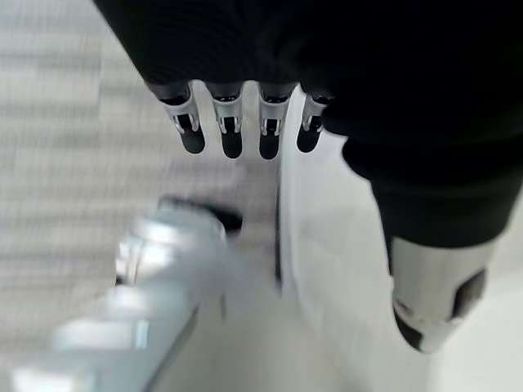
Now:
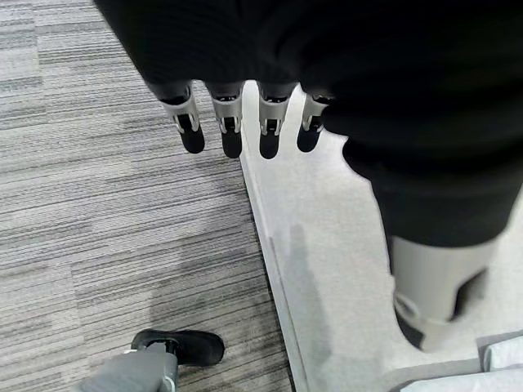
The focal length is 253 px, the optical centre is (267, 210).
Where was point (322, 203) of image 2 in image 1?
[361, 369]
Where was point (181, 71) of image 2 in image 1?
on the gripper
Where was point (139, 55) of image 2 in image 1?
on the gripper
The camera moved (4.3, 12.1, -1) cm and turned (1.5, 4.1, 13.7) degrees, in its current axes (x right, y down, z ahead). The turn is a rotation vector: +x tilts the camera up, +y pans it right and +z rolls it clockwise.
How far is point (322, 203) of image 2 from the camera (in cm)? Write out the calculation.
Match in image 1: (361, 369)
Lens distortion: small
With the camera's turn undone = (361, 369) rotated by (-1.5, -4.1, -13.7) degrees = (377, 349)
Disparity in y = 349 - 203 = 146 px
Pixels from centre = 349 - 210 = 139 px
Depth = (focal length · move down - pixels from centre · move ahead) / disparity = (253 · 12.1 - 139 · (-1)) / 146 = (3061.3 - (-139)) / 146 = 3200.3 / 146 = 21.9 cm
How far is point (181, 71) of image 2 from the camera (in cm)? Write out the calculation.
Match in image 1: it moves with the camera, so can't triangulate
Depth ≈ 6.4 cm
